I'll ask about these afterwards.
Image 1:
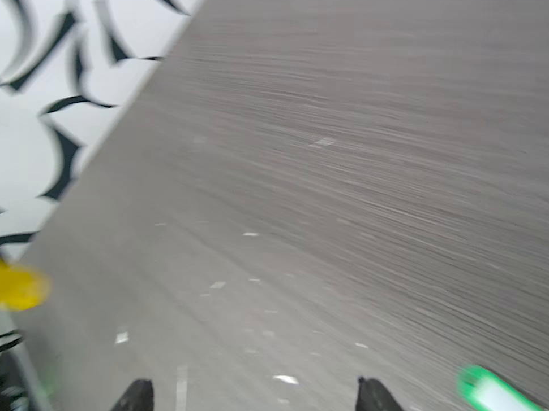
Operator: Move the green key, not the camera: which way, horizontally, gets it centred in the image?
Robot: left
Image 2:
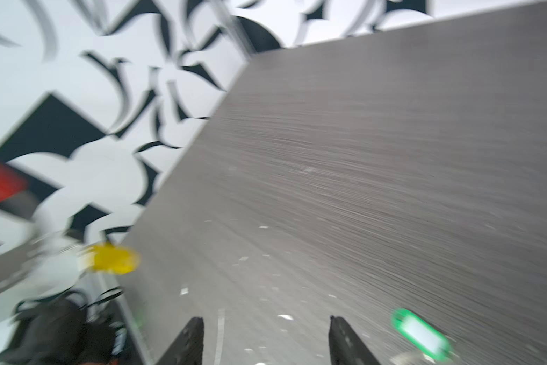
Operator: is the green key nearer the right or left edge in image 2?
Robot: right
